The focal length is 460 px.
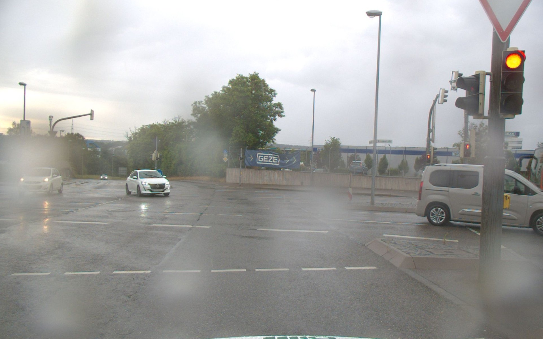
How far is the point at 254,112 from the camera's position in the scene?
47.9 meters

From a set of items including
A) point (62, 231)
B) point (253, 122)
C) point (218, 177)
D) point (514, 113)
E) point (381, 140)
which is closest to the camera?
point (514, 113)

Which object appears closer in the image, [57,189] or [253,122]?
[57,189]

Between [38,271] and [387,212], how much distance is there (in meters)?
13.3

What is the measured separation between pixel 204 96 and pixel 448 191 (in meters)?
46.8

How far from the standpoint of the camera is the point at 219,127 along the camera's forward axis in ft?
171

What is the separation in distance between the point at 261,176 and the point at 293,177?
154 inches

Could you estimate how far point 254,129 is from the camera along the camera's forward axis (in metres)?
50.0

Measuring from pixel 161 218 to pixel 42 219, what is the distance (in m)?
3.62

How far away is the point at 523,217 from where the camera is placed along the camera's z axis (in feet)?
41.3

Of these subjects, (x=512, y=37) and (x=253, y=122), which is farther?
(x=253, y=122)

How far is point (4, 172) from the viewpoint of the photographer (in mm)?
56679

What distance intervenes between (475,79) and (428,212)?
8167mm

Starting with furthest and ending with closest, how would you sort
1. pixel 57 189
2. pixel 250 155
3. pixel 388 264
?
pixel 250 155 > pixel 57 189 > pixel 388 264

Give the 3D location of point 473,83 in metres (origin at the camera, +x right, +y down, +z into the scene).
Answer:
(2.82, -1.15, 6.33)

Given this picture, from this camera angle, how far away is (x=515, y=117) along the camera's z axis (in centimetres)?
615

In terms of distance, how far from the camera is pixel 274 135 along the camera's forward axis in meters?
52.6

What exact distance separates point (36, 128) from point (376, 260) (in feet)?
123

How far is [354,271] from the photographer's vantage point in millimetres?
6812

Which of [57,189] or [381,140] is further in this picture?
[57,189]

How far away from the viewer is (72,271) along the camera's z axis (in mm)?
6867

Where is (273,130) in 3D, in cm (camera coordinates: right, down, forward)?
(23, -398, 4855)

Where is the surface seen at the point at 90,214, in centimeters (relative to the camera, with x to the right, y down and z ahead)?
(-611, 144, 1552)
